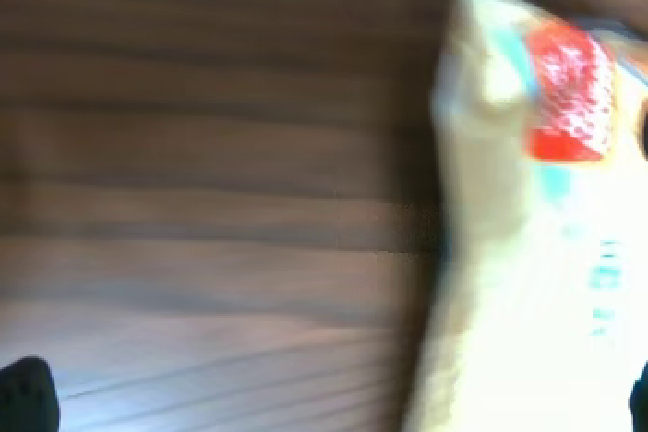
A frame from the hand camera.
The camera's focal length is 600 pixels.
<question>What about the packet at <602, 276>, within 9 centimeters of the jaw tips? Write 1 for yes and 0 for no.</question>
<answer>1</answer>
